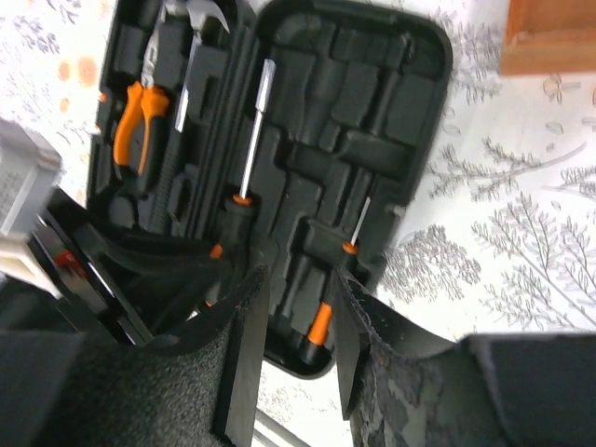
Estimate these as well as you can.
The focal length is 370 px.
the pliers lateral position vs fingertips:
13.3 cm left
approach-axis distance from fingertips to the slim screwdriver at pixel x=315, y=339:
2.6 cm
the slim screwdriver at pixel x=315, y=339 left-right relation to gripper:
right
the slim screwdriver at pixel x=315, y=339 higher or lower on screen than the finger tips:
lower
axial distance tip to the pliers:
20.2 cm
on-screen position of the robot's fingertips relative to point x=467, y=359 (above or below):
above
